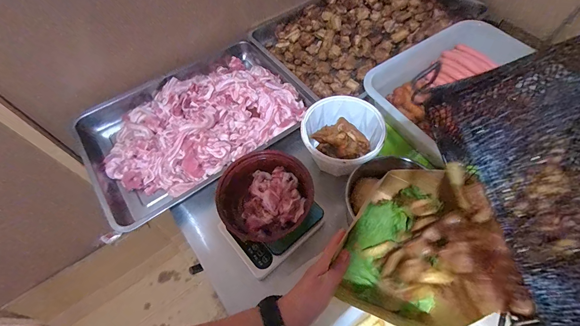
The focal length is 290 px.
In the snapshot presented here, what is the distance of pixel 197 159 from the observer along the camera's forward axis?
1.979ft

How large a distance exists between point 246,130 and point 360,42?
16.43 inches

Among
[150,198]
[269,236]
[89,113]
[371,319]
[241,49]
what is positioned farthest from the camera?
[241,49]

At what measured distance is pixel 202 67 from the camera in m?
0.743

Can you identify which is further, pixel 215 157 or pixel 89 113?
pixel 89 113

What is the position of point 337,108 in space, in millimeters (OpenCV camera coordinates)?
(101, -116, 612)

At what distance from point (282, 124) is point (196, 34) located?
1.511 ft

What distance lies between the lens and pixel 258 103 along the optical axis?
692 mm

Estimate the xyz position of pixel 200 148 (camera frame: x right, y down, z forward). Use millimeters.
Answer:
(-186, -31, 604)

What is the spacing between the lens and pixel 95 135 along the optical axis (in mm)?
685

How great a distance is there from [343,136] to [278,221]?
0.226 meters

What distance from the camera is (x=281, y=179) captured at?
54.8cm

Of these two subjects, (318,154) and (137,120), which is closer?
(318,154)

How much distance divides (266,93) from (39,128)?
0.442 meters

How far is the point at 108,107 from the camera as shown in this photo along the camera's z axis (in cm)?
67.7

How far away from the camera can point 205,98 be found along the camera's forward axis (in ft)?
2.241

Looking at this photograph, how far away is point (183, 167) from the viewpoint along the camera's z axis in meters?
0.606

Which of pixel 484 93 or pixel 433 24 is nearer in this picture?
pixel 484 93

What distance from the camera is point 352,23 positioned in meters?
0.811

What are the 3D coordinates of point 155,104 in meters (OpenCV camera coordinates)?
(-0.306, -0.132, 0.656)

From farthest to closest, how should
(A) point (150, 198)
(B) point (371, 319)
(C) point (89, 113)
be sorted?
(C) point (89, 113) → (A) point (150, 198) → (B) point (371, 319)

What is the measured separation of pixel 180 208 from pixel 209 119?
205 mm

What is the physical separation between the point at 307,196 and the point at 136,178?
14.17 inches
